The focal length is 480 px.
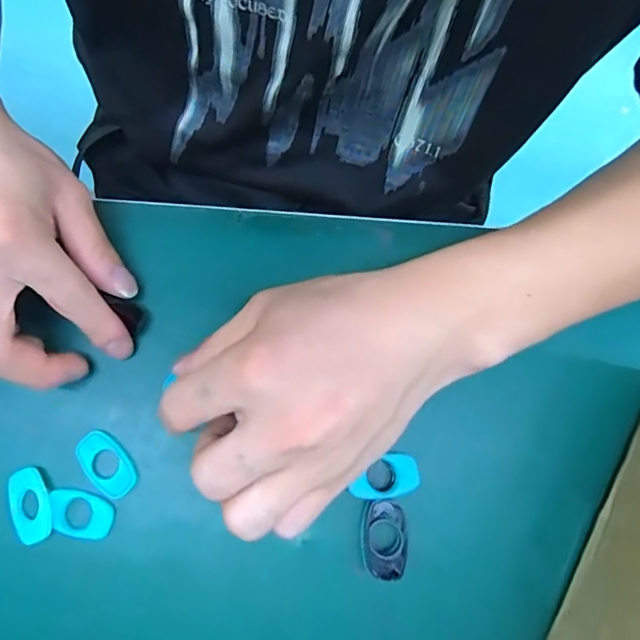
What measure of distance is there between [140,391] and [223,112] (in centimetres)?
17.8

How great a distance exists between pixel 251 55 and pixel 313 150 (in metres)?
0.075

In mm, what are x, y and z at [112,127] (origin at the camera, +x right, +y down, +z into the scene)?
(-155, -144, 327)

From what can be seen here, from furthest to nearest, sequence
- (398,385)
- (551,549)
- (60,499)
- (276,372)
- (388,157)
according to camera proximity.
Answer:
(388,157)
(551,549)
(60,499)
(398,385)
(276,372)

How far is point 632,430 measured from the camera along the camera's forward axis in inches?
10.50

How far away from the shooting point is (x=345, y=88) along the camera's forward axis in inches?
10.77

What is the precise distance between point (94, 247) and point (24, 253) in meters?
0.036

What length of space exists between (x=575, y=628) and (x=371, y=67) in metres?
0.274

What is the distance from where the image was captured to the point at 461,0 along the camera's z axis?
22.9 centimetres

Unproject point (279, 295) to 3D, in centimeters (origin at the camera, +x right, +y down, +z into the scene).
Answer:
(-1.9, -1.2, 20.3)

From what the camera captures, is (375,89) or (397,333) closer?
(397,333)

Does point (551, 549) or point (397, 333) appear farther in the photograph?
point (551, 549)

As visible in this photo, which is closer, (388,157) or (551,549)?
(551,549)

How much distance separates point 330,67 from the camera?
9.72 inches

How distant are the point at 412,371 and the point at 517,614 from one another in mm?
128

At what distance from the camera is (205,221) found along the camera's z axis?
0.259 meters

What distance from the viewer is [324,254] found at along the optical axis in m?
0.270

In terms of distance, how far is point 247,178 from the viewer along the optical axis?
1.079 feet

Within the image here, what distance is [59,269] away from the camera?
0.644 feet

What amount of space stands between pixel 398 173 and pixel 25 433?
0.853ft

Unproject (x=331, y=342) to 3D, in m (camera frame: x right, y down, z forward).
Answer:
(0.002, 0.007, 0.180)

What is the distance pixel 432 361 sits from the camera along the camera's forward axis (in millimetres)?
198

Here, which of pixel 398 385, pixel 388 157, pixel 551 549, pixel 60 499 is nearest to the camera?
pixel 398 385
